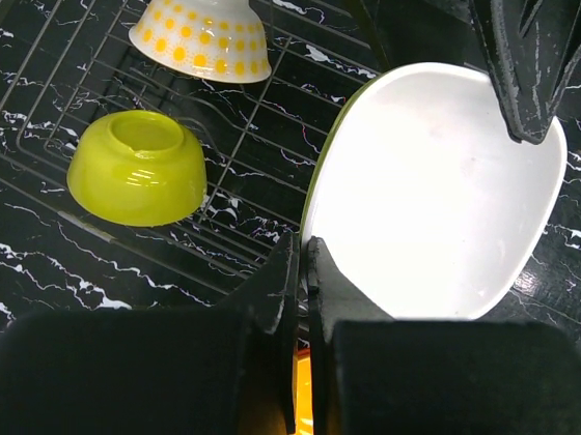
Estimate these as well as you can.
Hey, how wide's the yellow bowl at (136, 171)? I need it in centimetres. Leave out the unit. 10.2
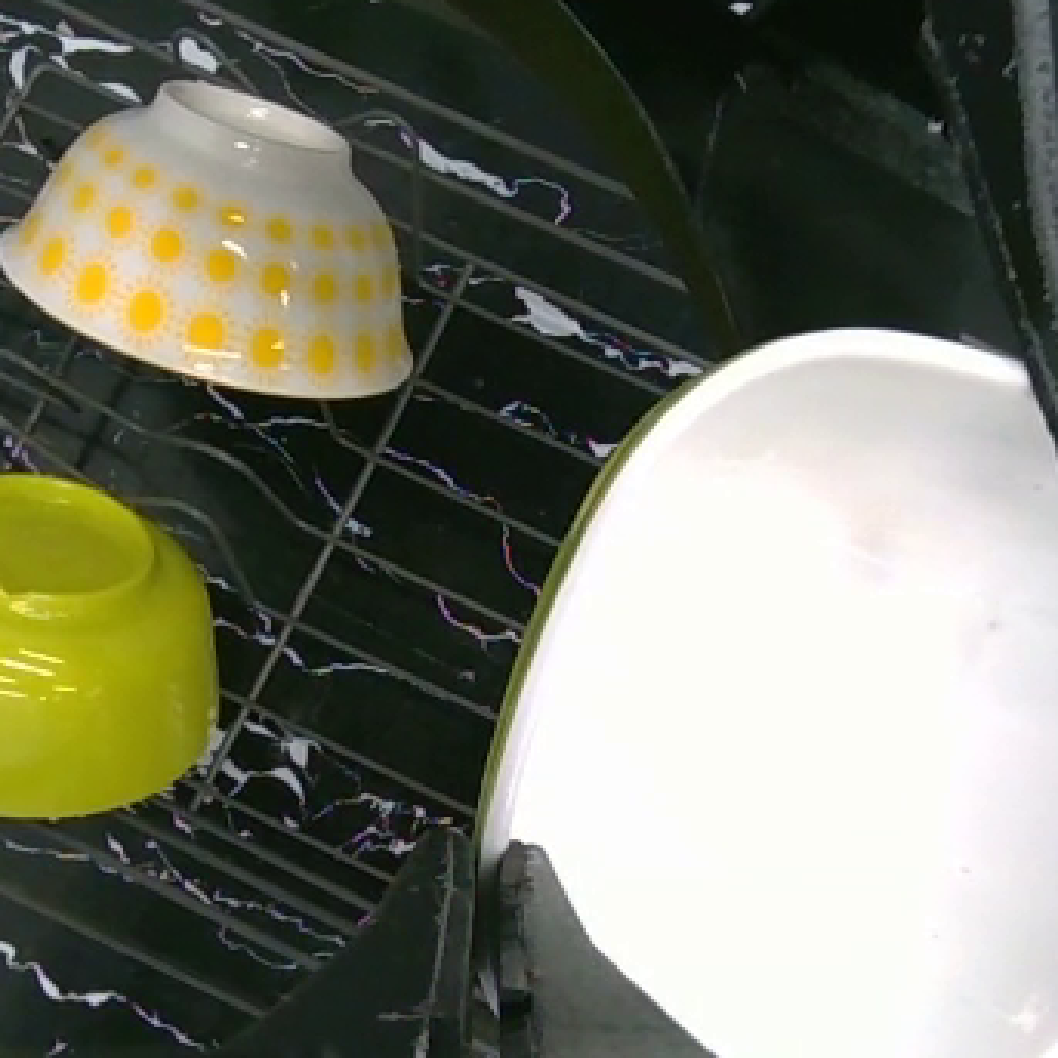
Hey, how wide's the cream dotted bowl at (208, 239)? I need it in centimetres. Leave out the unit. 9.7
